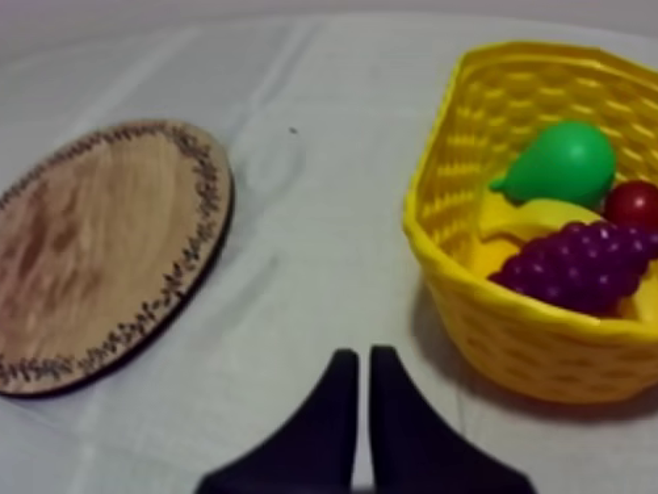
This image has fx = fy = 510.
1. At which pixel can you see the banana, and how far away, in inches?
(540, 217), 12.3 inches
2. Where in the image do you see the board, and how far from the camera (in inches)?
(86, 250), 15.8 inches
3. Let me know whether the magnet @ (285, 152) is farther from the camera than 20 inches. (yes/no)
I can't spot any magnet.
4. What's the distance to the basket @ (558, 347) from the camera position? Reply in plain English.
Seen from the camera, the basket @ (558, 347) lies at a depth of 7.4 inches.
